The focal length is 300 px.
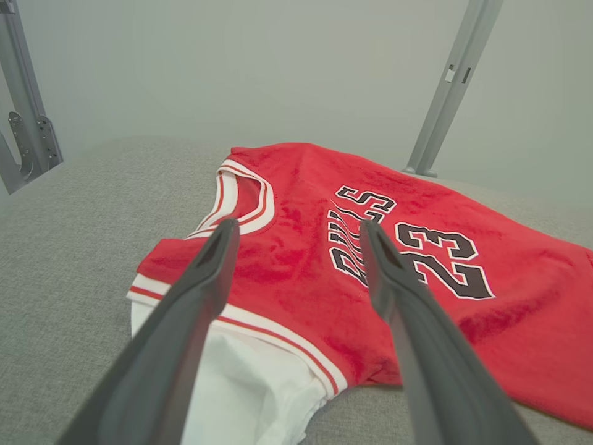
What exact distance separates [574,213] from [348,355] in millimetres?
452

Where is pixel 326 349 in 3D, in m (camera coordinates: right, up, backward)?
(0.019, -0.077, -0.186)

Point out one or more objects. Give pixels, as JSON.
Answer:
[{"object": "garment", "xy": [419, 271]}]

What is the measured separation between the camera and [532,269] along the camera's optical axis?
280 mm

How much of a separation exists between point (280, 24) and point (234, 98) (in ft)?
0.607

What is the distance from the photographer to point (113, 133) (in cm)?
73.8

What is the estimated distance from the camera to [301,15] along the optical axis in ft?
1.917

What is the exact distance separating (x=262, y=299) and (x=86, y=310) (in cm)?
11.9

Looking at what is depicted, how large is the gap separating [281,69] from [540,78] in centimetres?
57.1

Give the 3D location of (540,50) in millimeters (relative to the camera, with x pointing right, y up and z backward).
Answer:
(515, 363, -615)

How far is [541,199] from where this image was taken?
0.440 meters

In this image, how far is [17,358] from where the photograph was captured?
0.171 meters

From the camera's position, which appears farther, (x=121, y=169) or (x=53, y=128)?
(x=53, y=128)

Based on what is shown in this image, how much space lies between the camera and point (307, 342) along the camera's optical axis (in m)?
0.187

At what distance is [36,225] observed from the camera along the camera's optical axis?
0.257 m

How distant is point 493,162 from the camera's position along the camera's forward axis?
776 millimetres

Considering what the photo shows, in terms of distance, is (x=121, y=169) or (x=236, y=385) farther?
(x=121, y=169)

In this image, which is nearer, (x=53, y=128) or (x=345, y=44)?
(x=345, y=44)
